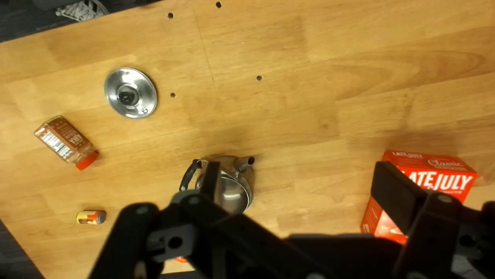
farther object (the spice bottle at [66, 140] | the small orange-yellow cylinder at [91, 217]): the small orange-yellow cylinder
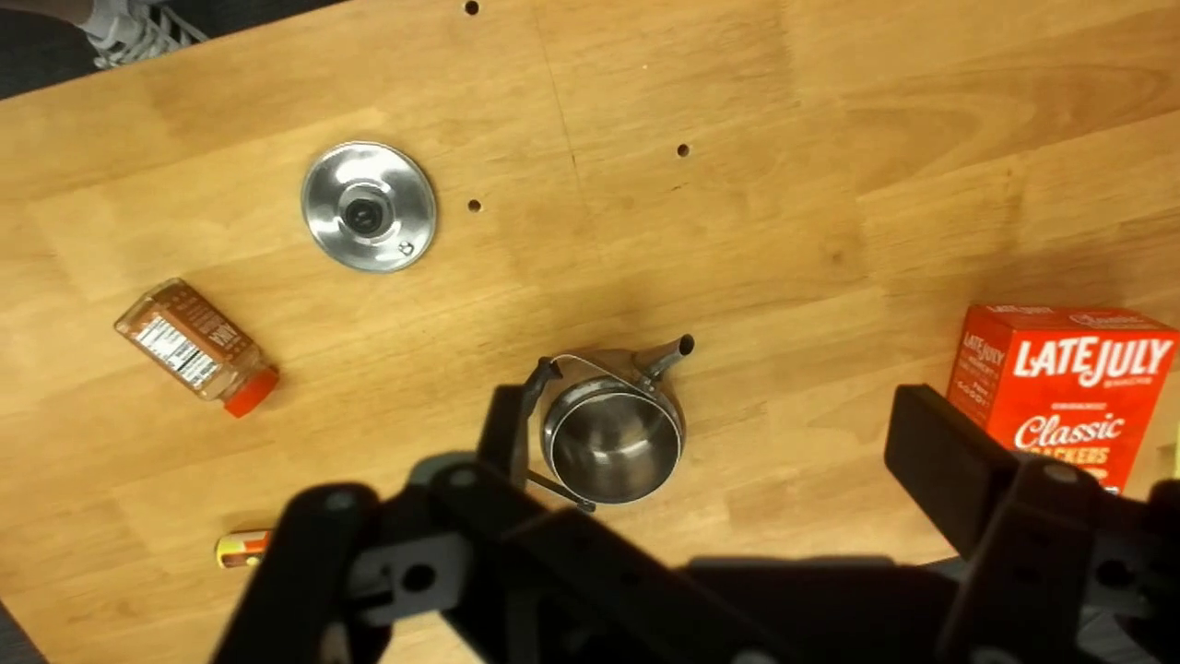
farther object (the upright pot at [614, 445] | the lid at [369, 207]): the upright pot
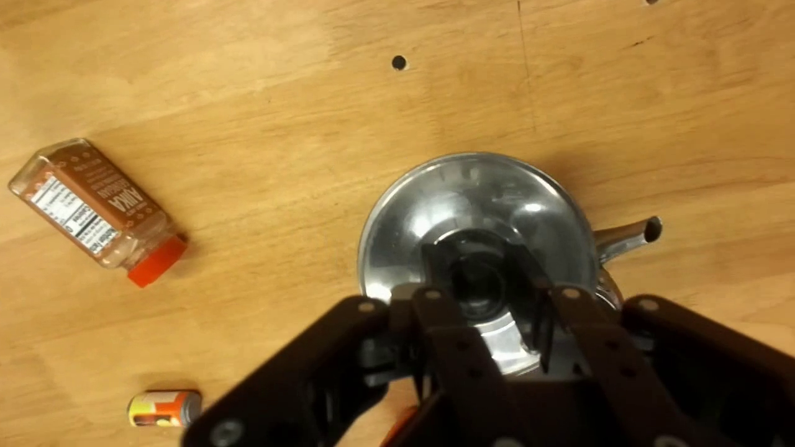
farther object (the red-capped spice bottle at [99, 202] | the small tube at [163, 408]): the small tube
